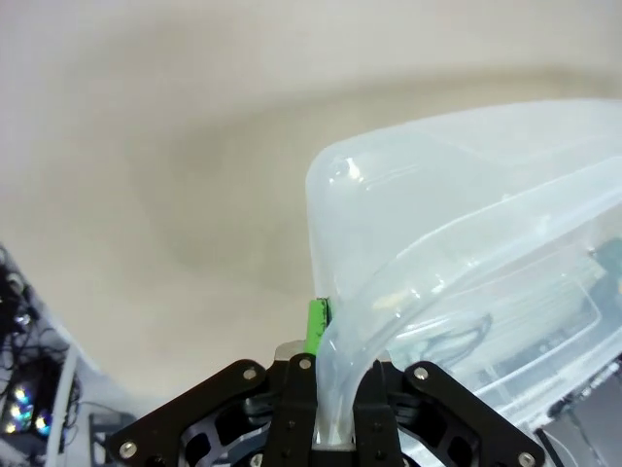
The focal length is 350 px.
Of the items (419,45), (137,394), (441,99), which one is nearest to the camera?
(419,45)

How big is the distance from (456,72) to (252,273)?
0.634 feet

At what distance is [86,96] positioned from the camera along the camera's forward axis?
6.04 inches

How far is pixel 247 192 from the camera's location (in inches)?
8.28

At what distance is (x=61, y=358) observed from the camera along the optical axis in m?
1.368

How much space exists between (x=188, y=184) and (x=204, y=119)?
0.041 meters

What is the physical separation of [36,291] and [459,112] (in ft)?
1.100

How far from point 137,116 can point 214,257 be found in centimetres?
10.6

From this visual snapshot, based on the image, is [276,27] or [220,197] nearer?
[276,27]

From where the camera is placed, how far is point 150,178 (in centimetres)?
19.1

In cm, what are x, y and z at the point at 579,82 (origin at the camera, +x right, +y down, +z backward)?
(22.1, -12.9, -20.9)

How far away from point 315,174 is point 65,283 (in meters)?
0.199

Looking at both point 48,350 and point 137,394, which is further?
point 48,350

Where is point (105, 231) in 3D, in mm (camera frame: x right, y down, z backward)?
(-133, -5, -202)

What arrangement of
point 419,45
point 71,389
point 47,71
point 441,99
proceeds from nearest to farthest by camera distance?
point 47,71
point 419,45
point 441,99
point 71,389

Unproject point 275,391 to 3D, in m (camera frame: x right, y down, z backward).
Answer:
(-0.011, 0.047, -0.102)

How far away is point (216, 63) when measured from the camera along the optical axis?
0.535 feet

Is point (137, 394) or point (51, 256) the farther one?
point (137, 394)

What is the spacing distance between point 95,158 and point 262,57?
0.364 ft

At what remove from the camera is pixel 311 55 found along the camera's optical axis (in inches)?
6.75

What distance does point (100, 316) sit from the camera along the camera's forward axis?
240mm

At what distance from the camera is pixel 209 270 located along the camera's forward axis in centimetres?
23.8

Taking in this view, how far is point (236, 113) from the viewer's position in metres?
0.181
